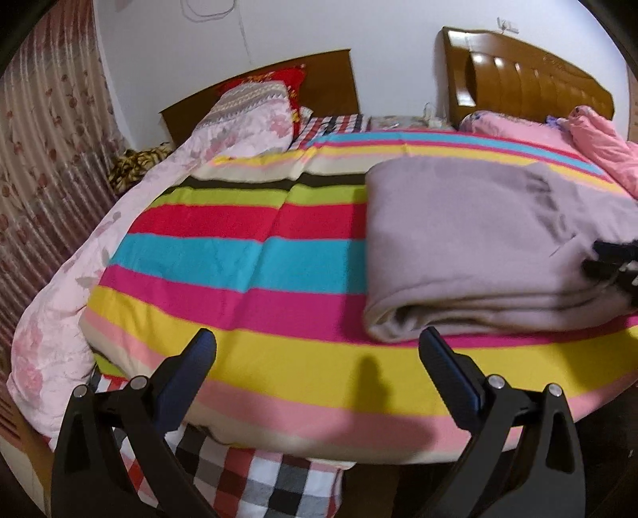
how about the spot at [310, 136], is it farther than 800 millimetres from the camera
yes
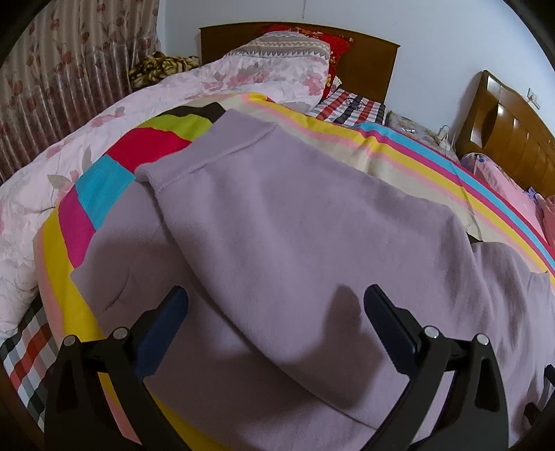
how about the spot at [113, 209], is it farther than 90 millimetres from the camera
yes
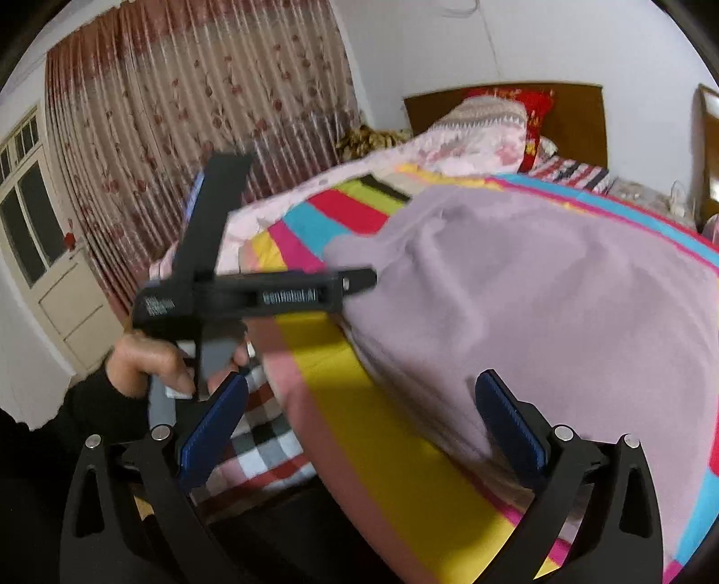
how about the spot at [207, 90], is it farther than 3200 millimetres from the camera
no
